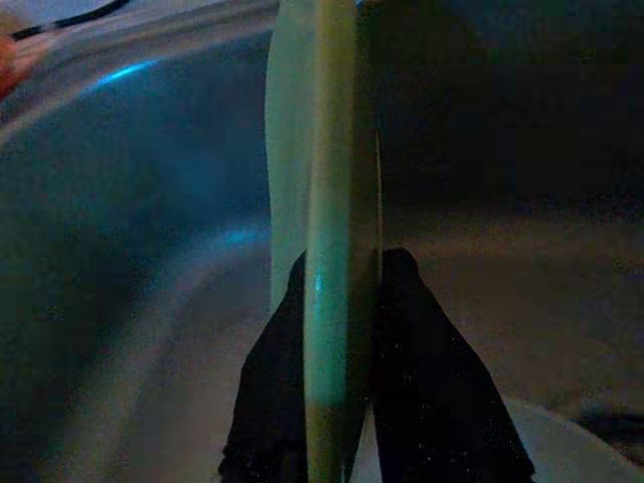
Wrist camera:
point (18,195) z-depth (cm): 24
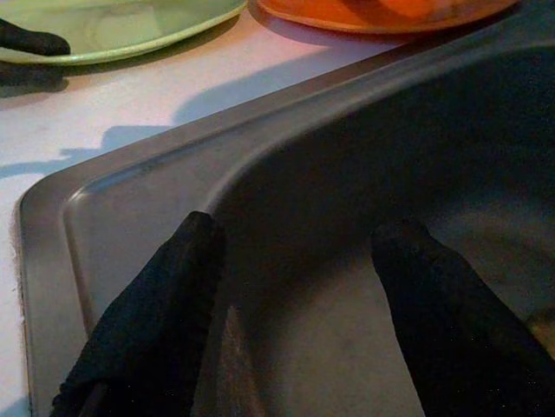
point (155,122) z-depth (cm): 20
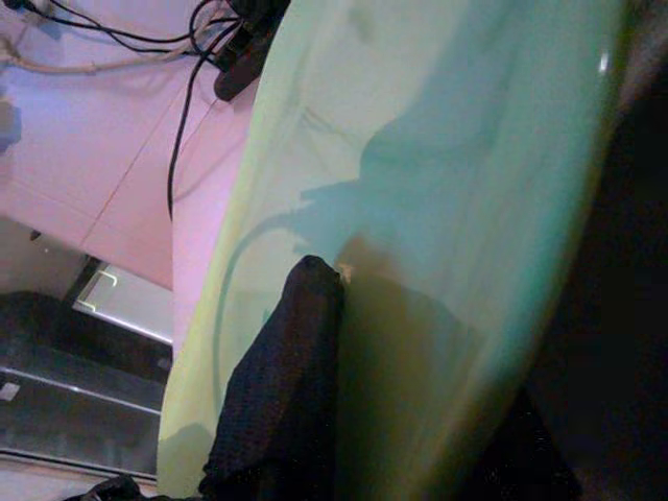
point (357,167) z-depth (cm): 13
